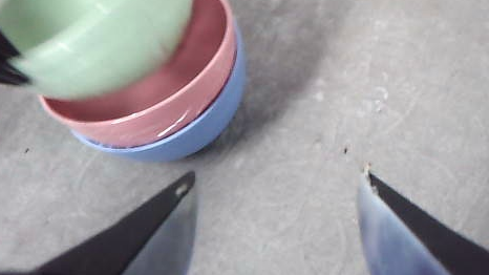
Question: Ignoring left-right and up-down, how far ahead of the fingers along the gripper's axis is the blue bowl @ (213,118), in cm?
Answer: 18 centimetres

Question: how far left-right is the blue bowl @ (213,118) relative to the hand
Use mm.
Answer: 45 millimetres to the left

